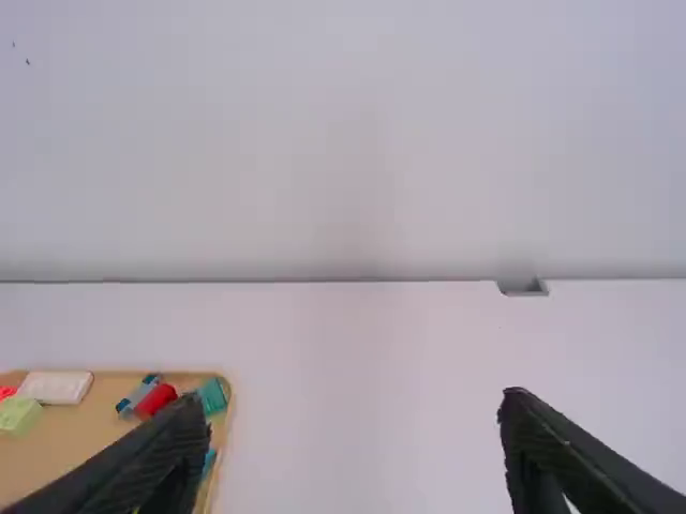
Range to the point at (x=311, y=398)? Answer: 0.435 m
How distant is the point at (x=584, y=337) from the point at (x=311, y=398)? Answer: 0.336 m
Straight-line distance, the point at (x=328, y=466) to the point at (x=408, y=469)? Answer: 0.073 m
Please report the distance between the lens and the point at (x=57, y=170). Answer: 0.490 m
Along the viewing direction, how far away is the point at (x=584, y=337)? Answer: 0.505 m
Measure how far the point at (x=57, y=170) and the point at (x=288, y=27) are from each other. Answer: 0.324 m
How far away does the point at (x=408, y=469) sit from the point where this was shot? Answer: 0.379 m
